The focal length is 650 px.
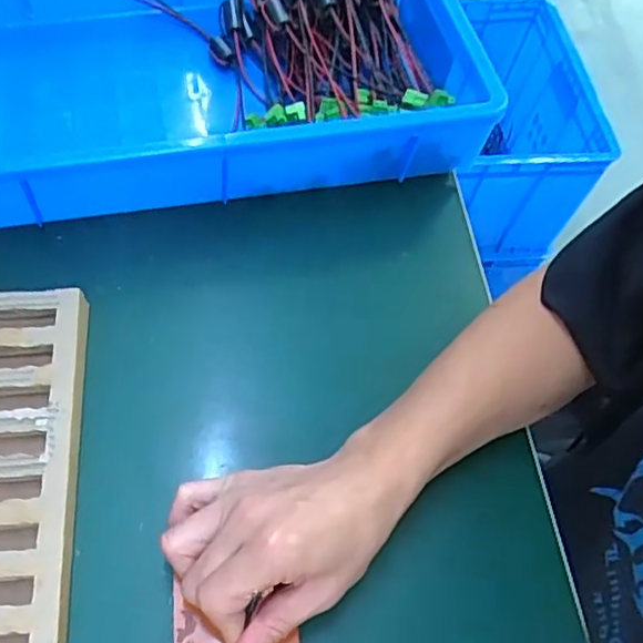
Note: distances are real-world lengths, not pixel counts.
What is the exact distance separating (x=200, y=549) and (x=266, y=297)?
0.208 metres

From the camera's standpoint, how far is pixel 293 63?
595mm

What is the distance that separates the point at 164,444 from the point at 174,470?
2.0cm

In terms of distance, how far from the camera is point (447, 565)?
406mm

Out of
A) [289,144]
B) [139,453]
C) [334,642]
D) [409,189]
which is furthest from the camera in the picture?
[409,189]

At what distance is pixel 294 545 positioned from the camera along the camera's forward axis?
0.319m

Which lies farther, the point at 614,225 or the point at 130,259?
the point at 130,259

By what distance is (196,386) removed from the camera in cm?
45.7

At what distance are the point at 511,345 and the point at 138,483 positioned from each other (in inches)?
9.84

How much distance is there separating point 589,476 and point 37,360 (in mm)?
368

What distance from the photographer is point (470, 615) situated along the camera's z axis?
0.397 m

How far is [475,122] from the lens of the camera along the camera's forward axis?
516mm

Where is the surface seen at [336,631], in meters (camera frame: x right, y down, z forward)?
(0.008, 0.182, 0.367)

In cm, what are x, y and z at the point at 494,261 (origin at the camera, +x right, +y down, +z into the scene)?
(28.6, -9.6, 116.5)

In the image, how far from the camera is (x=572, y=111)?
114.7 centimetres

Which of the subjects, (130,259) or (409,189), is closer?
(130,259)

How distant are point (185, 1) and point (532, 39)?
75.1 cm

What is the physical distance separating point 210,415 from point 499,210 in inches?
29.55

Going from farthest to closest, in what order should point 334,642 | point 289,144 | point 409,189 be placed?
1. point 409,189
2. point 289,144
3. point 334,642

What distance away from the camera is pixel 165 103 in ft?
1.889

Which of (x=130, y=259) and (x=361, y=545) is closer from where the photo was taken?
(x=361, y=545)

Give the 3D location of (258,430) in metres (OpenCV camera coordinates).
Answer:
(-0.045, 0.077, 0.443)

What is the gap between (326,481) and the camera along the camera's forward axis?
0.362m
